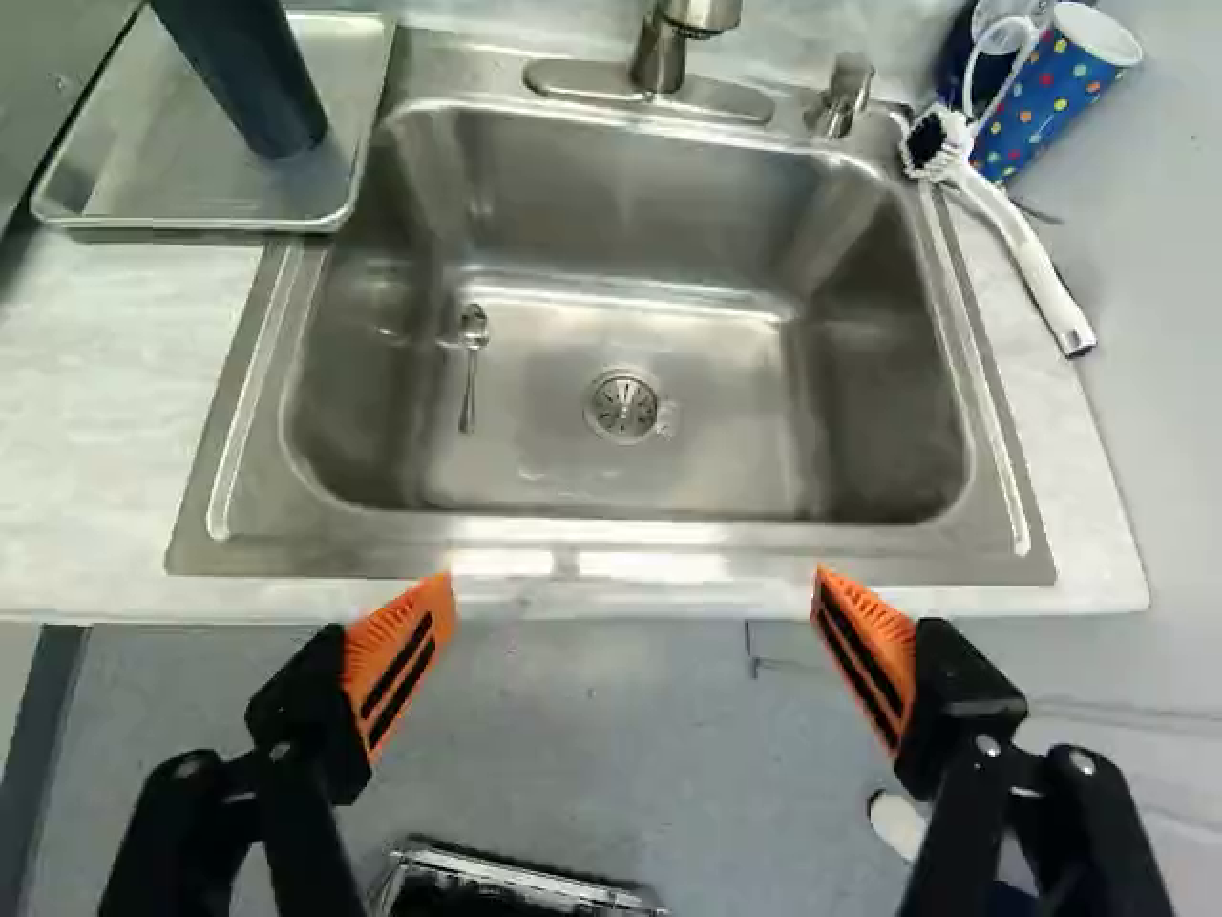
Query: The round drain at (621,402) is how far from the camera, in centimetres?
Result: 59.1
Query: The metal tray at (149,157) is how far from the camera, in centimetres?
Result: 36.5
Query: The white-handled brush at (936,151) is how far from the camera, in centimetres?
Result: 44.5
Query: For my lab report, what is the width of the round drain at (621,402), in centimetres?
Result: 9.3
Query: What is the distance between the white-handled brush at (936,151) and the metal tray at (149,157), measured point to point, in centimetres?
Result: 71.3
